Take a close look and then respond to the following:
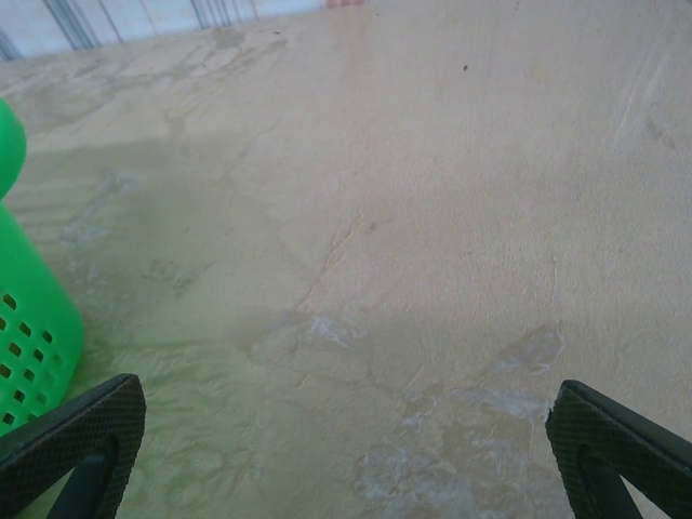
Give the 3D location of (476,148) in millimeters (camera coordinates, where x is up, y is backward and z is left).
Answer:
(58, -228, -71)

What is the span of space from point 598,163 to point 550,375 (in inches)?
4.65

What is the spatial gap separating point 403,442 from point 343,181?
0.441ft

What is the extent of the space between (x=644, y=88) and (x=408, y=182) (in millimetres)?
151

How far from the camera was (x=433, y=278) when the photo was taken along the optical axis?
0.18m

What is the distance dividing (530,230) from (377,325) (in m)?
0.08

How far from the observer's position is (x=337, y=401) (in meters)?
0.15

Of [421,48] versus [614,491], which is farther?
[421,48]

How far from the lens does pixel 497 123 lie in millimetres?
238

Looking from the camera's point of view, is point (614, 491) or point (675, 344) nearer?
point (614, 491)

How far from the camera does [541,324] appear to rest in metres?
0.16

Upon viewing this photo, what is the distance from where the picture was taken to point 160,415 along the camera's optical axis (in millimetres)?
162

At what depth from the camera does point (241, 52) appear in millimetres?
334

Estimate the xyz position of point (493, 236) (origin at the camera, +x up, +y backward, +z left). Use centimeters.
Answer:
(0.9, -19.1, -6.7)

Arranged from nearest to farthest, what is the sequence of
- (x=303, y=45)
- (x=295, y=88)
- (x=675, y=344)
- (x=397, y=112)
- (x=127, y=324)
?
(x=675, y=344) < (x=127, y=324) < (x=397, y=112) < (x=295, y=88) < (x=303, y=45)

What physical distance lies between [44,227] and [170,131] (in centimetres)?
9.6

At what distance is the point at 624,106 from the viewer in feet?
0.76

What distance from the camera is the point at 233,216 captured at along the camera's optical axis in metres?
0.22

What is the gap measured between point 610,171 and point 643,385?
108 mm

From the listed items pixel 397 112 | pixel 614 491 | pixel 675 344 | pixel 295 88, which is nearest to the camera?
pixel 614 491

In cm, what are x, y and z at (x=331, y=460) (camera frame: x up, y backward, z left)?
(-6.9, -14.4, 0.4)

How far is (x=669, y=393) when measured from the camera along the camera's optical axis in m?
0.14

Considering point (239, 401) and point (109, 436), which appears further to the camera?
point (239, 401)
